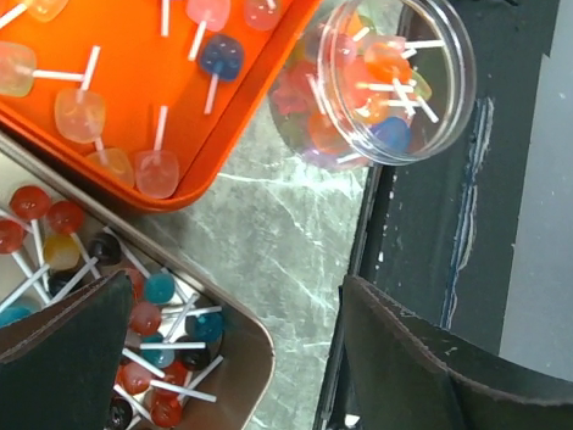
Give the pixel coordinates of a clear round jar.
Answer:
(466, 67)

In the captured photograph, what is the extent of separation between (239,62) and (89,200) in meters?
0.117

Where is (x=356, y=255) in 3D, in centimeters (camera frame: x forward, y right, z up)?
(28.3, 4.1, -2.4)

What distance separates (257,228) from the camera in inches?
9.82

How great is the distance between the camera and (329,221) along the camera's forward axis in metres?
0.273

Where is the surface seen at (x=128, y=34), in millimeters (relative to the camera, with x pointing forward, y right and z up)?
(214, -72, 82)

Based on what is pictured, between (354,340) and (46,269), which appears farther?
(46,269)

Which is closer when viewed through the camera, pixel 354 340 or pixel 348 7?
pixel 354 340

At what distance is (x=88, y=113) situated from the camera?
197mm

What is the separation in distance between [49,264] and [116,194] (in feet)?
0.177

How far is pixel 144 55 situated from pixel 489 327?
10.91 inches

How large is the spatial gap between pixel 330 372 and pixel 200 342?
0.098m

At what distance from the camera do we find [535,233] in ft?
1.180

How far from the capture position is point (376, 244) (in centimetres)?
28.9

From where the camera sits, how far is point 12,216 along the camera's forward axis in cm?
18.5

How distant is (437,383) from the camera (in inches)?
2.94

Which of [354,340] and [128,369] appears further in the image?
[128,369]

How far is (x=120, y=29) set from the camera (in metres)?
0.212
